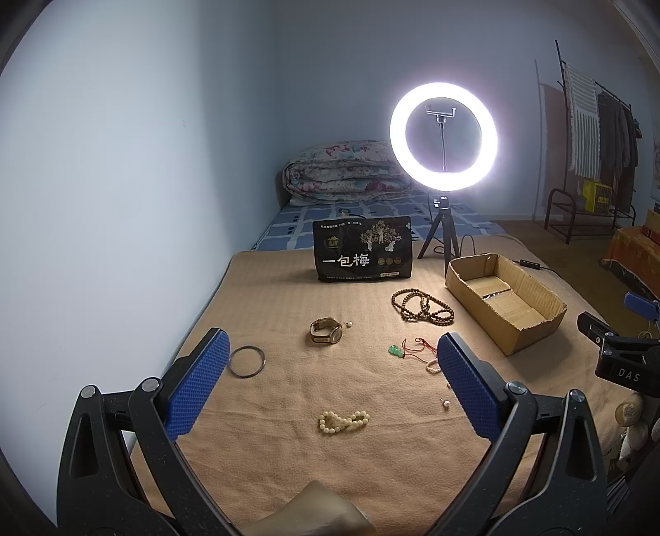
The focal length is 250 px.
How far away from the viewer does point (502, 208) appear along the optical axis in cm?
184.9

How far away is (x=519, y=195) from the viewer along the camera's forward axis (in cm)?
177.1

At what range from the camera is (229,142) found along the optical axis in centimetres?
72.8

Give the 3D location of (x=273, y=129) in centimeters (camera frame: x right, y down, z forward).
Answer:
(-31.2, -71.3, 123.3)

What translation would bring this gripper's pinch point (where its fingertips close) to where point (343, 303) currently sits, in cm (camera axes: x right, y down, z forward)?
(2.7, 5.9, 41.6)

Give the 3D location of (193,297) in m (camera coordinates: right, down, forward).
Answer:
(-0.325, 0.087, 0.536)

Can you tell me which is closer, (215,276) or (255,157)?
(215,276)

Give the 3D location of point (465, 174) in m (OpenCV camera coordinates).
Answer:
(0.321, -0.205, 0.523)

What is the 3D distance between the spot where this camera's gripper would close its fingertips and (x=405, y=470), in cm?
25.7

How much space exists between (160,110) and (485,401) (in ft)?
2.076

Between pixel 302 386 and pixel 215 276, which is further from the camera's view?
pixel 215 276

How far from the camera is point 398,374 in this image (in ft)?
1.193

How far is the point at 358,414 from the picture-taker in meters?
0.308

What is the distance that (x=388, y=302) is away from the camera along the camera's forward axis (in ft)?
1.762

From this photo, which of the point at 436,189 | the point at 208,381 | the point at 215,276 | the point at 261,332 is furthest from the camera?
the point at 215,276

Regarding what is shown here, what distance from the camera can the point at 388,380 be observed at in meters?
0.356

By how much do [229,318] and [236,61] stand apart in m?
0.904

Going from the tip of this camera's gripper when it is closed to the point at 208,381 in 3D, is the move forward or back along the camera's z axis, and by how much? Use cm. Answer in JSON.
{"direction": "back", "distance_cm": 4.4}

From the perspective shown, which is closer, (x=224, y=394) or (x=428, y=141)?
(x=224, y=394)

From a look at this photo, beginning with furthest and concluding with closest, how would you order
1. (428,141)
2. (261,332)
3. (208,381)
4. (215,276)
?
(215,276), (428,141), (261,332), (208,381)

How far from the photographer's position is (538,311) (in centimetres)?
40.8

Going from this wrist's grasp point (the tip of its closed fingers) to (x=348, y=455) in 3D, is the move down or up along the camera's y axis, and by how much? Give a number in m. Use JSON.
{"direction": "down", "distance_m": 0.214}

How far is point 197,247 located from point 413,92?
617 mm

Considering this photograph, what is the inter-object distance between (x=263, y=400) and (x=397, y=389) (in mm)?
204

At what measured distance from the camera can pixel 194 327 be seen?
48.7 centimetres

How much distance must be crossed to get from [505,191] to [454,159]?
5.882 feet

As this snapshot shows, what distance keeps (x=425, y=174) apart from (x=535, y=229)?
6.215 feet
